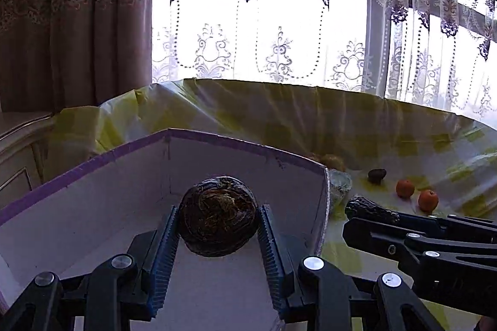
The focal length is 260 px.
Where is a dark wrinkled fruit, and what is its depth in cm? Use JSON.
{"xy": [217, 211], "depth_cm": 11.0}
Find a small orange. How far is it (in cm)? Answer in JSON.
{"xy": [404, 186], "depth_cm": 42.8}
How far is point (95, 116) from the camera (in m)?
0.32
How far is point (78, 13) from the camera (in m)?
0.45
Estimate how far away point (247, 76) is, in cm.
66.4
